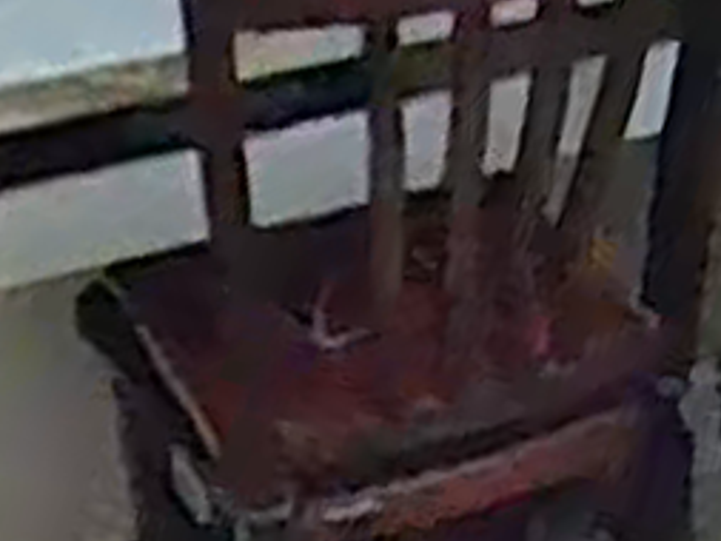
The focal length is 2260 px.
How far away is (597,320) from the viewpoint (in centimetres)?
184.6

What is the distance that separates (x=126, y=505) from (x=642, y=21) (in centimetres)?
89.4

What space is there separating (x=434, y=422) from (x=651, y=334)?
0.715 ft

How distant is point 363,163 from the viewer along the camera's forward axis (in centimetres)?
164.6

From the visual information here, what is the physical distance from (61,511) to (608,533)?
55.2 centimetres

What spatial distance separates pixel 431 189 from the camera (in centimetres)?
166.9

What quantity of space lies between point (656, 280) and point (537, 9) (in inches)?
14.57

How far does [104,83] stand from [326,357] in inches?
11.25

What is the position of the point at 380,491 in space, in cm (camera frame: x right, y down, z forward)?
(1.6, 18.0, 184.2)

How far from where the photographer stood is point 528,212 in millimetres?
1706

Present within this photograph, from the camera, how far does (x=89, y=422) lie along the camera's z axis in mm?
2249

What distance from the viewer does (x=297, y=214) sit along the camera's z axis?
1667mm

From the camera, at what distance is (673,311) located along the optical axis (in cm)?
190.0

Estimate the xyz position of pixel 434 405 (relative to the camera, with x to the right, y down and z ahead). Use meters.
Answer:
(0.059, 0.108, 1.795)

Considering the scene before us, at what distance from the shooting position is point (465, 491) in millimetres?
1903

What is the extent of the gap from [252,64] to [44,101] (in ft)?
0.546

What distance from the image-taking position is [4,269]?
1731 mm

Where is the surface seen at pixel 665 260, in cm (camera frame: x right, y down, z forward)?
(25.0, -0.8, 184.5)
